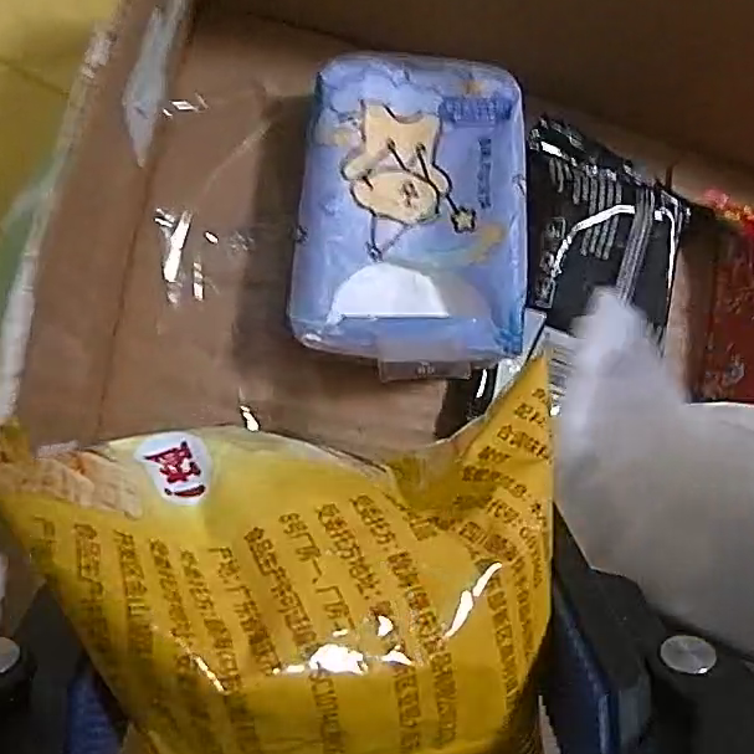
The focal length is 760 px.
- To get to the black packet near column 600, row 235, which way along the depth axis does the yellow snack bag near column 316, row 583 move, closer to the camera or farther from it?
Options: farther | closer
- farther
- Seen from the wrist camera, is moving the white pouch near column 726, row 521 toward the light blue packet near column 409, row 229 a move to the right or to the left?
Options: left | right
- left
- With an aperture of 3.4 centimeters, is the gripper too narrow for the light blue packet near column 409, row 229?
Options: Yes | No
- Yes
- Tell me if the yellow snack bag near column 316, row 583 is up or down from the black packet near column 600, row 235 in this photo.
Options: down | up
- down
